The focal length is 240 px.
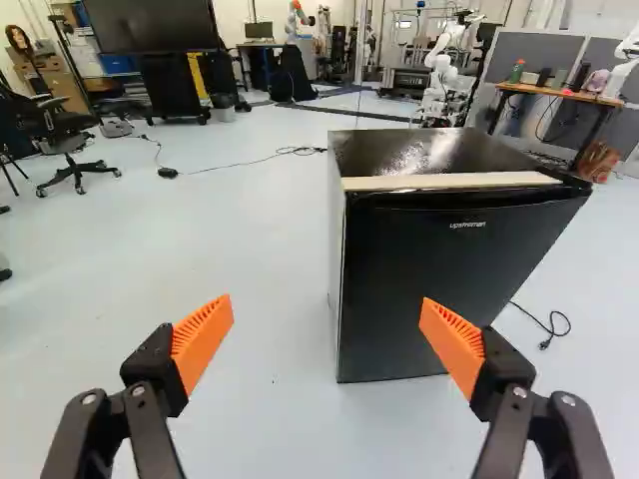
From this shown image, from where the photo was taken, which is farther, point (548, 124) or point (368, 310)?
point (548, 124)

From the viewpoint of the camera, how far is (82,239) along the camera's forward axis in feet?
5.230

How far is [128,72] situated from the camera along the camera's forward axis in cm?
399.4

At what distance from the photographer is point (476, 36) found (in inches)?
225.75

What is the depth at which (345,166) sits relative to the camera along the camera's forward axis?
517 mm

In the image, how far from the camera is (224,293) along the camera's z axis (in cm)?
124.3

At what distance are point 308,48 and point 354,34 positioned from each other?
165.9 centimetres

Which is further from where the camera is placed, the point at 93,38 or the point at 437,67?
the point at 93,38

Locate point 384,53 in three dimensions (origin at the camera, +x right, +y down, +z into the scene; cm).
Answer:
(164.0, -574.4, 688.3)

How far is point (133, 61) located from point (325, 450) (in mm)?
5929

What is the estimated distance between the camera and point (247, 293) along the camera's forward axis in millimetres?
1243

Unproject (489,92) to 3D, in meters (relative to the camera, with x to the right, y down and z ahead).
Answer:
(1.914, -1.874, 2.788)

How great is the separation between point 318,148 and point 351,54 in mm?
6161

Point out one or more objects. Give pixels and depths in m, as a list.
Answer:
- door (429,284): 0.564 m

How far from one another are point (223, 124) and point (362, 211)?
4585 mm

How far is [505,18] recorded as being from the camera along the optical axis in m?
5.407

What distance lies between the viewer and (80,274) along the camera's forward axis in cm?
133.6

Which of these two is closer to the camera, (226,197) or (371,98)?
(226,197)
